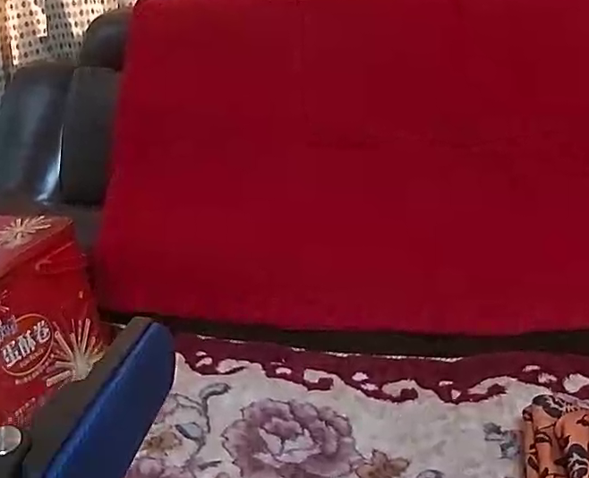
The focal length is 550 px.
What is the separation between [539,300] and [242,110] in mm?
484

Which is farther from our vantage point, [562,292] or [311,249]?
[311,249]

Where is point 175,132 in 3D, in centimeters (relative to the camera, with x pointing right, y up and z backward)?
(-18.3, 15.5, -81.2)

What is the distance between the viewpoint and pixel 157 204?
80.1 centimetres

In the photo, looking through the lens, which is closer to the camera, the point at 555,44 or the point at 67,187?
the point at 555,44

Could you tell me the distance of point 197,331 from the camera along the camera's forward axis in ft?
2.46

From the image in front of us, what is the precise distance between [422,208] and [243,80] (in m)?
0.32

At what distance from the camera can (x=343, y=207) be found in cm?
71.9

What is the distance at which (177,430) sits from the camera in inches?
22.05

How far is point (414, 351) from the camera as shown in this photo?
0.67 m

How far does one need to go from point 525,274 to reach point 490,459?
25.4cm

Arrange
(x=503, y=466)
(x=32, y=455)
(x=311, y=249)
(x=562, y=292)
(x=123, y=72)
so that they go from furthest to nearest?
(x=123, y=72) → (x=311, y=249) → (x=562, y=292) → (x=503, y=466) → (x=32, y=455)

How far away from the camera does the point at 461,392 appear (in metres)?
0.57

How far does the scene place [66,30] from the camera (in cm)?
110.5

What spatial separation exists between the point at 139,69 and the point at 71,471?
0.86 m

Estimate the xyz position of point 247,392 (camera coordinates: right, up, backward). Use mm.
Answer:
(-57, -173, -606)

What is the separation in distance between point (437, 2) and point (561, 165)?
30.0 centimetres

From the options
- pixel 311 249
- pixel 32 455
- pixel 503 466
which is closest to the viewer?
pixel 32 455

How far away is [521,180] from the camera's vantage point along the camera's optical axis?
25.57 inches

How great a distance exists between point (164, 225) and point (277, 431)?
0.36 m

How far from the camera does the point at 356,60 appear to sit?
0.74 m

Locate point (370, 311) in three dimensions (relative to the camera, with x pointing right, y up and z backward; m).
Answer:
(0.093, -0.092, -0.688)

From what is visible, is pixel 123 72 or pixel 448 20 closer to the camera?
pixel 448 20
